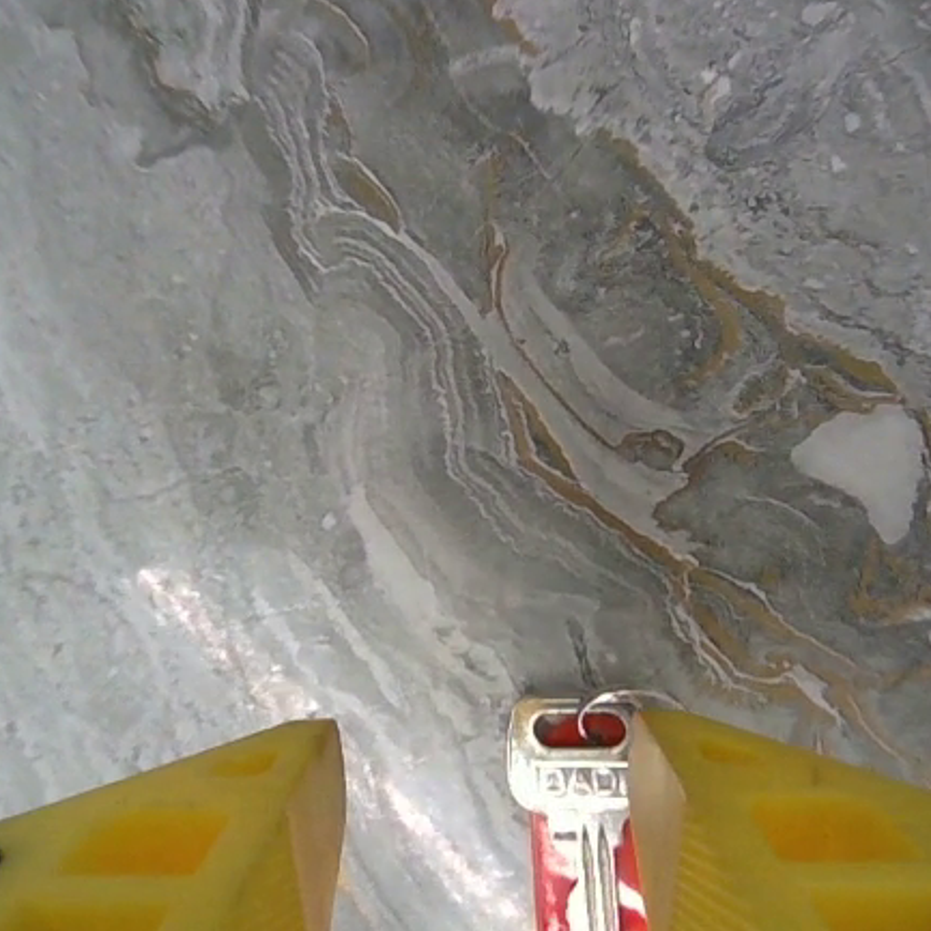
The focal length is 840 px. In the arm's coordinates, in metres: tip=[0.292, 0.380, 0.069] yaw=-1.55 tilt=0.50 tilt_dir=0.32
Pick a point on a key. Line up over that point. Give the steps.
Key: at (573, 785)
Spot straight below the gripper: (531, 656)
Offset right in the picture: about 0.007 m
Offset up in the picture: about -0.020 m
Picture right, in the arm's axes = (cos(yaw), sin(yaw)) = (cos(-1.55), sin(-1.55)) = (0.021, -1.000)
Picture up, in the arm's axes = (-sin(yaw), cos(yaw)) = (1.000, 0.021)
Move = offset right * picture right + offset up * picture up = 0.007 * (0.021, -1.000) + (-0.020) * (1.000, 0.021) = (-0.020, -0.007) m
New position = tip + move = (0.292, 0.380) + (-0.020, -0.007) = (0.272, 0.373) m
Distance to move = sqrt((-0.020)^2 + (-0.007)^2) = 0.021 m
Lined up already (within 0.02 m)? 0.021 >= 0.02, so no
